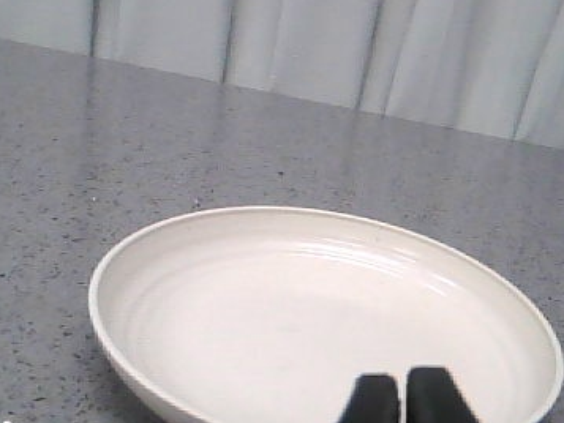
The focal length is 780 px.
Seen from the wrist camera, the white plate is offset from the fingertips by 6 centimetres left.
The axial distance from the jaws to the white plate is 21 centimetres.
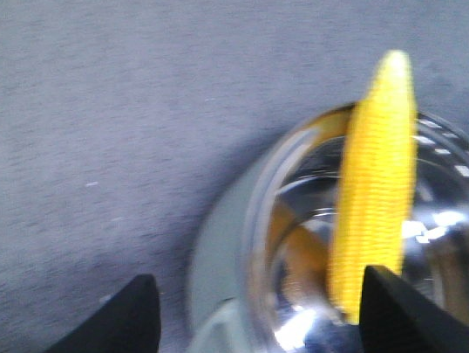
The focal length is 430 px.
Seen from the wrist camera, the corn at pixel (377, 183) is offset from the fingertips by 8 centimetres right.
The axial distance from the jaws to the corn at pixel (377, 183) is 15 centimetres.
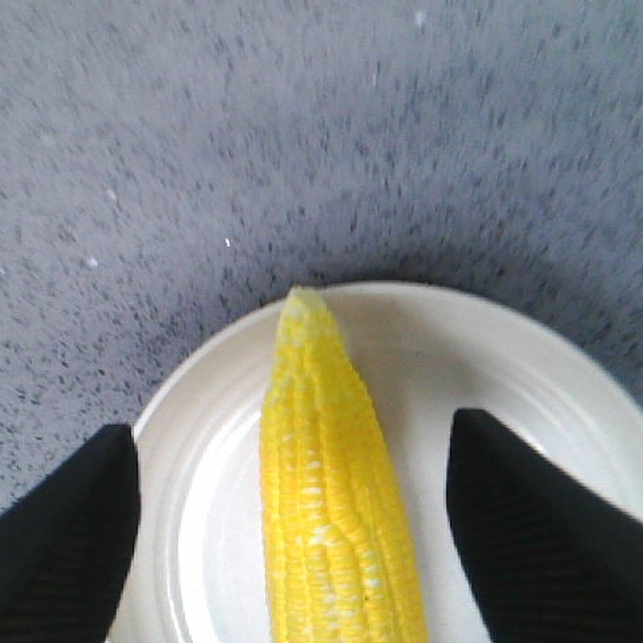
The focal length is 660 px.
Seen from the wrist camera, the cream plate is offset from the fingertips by 5 centimetres right.
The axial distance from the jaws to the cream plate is 10 centimetres.
